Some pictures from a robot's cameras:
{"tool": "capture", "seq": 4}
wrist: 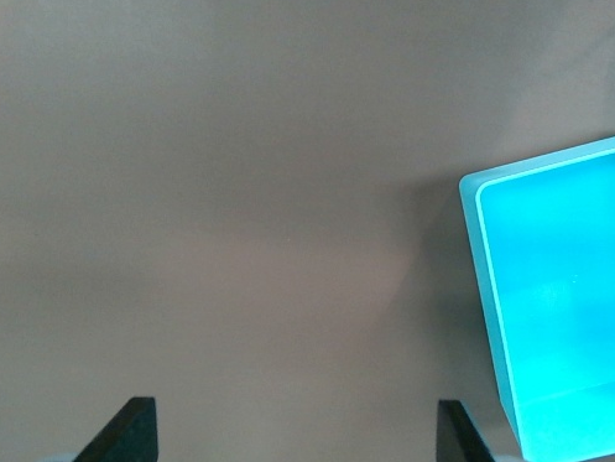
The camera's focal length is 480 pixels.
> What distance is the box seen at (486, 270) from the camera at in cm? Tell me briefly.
It's 45.7 centimetres away.
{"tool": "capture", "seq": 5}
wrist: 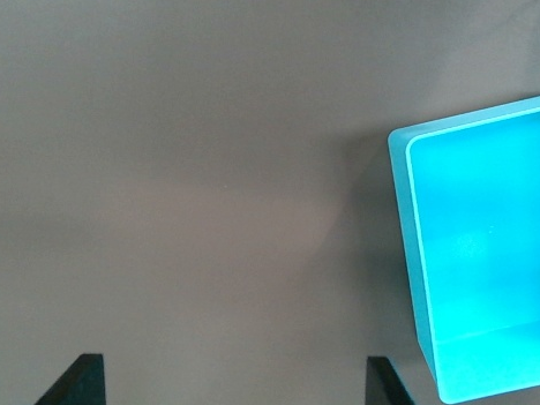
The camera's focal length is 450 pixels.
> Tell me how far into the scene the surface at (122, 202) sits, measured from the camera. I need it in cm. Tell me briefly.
53.8 centimetres.
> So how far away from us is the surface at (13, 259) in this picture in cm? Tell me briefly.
Estimated at 55.6 centimetres.
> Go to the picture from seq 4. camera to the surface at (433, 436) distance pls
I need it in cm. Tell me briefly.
Roughly 60.3 centimetres.
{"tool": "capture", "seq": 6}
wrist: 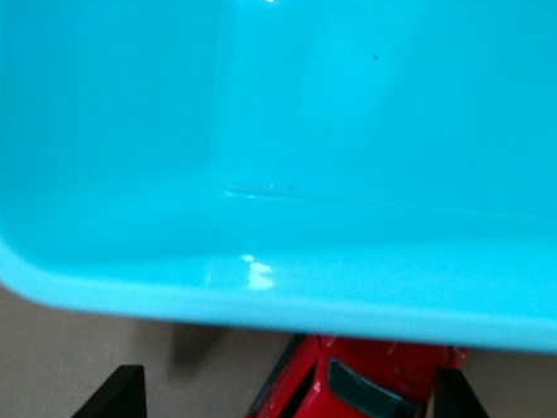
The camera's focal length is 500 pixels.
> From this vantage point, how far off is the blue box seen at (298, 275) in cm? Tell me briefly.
8.4 centimetres, roughly.
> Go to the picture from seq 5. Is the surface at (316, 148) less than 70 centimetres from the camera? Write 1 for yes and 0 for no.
1
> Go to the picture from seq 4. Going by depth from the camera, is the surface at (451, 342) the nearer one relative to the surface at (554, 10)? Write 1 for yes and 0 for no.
0
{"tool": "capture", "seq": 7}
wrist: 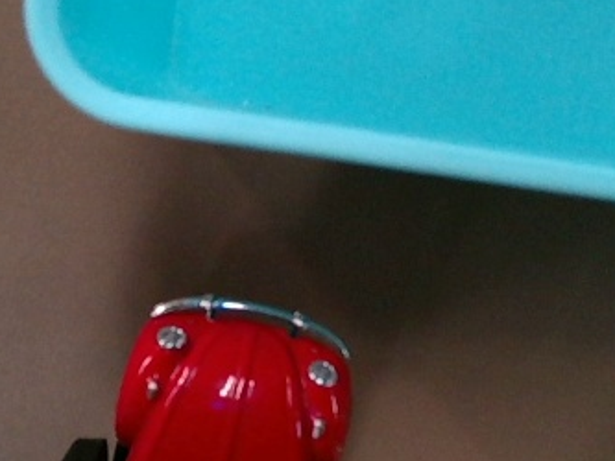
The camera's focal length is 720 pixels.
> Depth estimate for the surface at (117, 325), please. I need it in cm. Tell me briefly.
About 18.9 centimetres.
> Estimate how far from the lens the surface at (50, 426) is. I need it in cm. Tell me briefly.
Roughly 18.9 centimetres.
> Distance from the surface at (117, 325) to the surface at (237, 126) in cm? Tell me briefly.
Looks like 9.8 centimetres.
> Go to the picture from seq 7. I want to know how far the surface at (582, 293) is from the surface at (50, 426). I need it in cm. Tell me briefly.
Looks like 15.2 centimetres.
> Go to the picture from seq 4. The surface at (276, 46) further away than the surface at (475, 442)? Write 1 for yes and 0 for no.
1
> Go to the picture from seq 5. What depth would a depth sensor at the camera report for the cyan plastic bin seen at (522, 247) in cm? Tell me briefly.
It's 56.8 centimetres away.
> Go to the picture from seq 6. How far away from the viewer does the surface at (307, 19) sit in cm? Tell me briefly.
15.7 centimetres, roughly.
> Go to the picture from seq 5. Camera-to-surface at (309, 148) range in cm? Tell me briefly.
Approximately 52.4 centimetres.
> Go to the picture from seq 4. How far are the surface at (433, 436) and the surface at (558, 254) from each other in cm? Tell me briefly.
Looks like 27.8 centimetres.
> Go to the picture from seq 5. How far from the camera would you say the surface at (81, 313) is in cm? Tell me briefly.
Around 58.2 centimetres.
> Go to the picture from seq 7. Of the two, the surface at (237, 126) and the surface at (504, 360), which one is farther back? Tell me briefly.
The surface at (504, 360), I'd say.
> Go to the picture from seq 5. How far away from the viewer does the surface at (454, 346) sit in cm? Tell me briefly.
Estimated at 59.3 centimetres.
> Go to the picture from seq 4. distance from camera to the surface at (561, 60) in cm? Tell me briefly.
It's roughly 48.2 centimetres from the lens.
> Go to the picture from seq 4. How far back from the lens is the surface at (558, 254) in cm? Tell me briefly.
The camera is 53.3 centimetres from the surface at (558, 254).
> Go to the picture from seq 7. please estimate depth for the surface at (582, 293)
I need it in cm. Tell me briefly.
Around 20.8 centimetres.
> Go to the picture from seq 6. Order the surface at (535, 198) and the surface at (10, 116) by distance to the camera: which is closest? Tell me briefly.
The closer one is the surface at (10, 116).
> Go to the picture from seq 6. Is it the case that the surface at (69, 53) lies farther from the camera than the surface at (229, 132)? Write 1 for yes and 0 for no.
0
